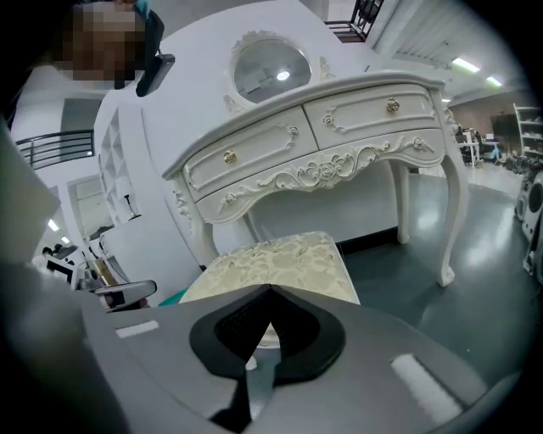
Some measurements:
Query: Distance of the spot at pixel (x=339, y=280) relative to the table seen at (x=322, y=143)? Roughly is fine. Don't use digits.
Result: Twenty-seven centimetres.
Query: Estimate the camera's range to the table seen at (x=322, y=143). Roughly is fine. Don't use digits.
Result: Twenty-five centimetres.
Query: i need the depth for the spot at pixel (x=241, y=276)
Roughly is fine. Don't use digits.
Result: Twenty-three centimetres.
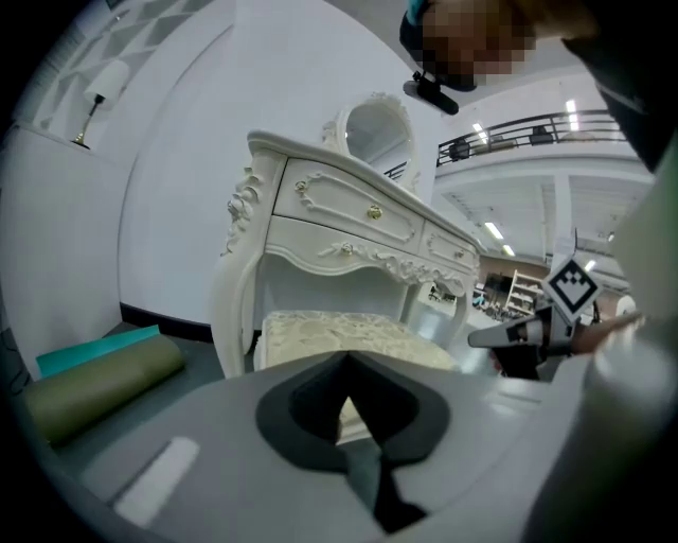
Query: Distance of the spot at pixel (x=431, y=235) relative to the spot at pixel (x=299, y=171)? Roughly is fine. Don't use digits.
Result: Forty-one centimetres.
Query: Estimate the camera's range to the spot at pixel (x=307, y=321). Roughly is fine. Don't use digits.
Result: Twenty-eight centimetres.
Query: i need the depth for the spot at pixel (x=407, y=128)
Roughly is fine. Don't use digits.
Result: Seventy-five centimetres.
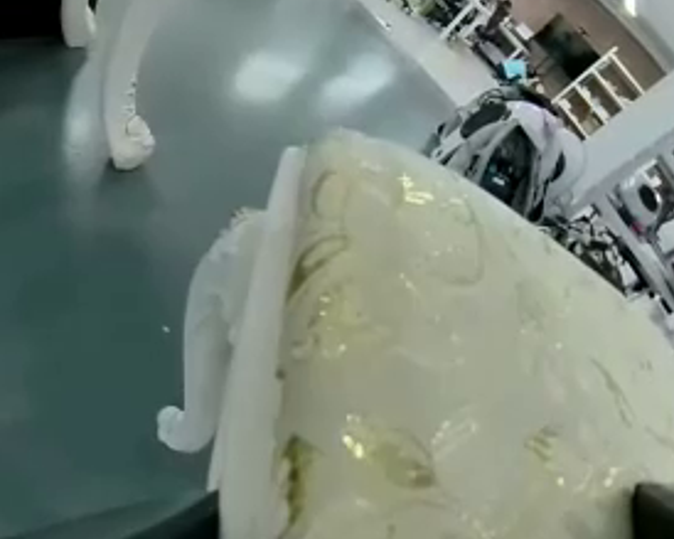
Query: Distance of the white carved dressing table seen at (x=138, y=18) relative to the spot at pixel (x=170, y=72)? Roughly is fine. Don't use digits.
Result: Forty-five centimetres.
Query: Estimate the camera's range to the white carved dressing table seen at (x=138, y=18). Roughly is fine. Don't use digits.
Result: Forty-four centimetres.
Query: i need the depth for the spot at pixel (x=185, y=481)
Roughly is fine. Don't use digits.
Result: Thirty-nine centimetres.
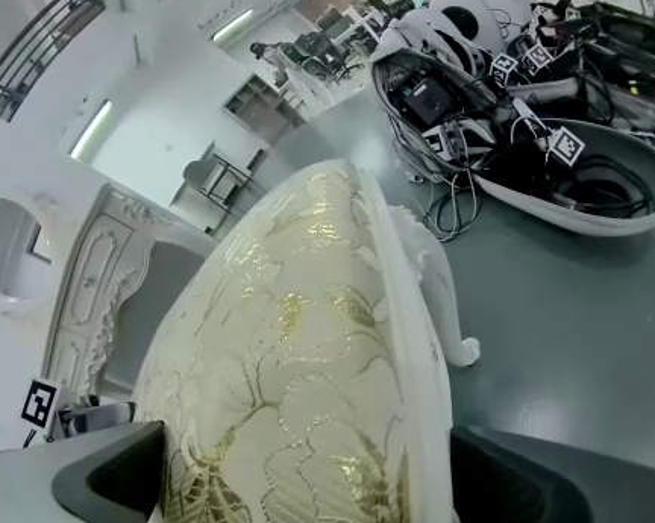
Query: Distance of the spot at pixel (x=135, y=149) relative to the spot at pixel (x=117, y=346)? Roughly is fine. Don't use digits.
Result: Three hundred forty-five centimetres.
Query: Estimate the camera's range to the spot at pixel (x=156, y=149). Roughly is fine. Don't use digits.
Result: Two hundred seventy-six centimetres.
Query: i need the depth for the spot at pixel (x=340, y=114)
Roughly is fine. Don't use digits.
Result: One hundred ninety-six centimetres.
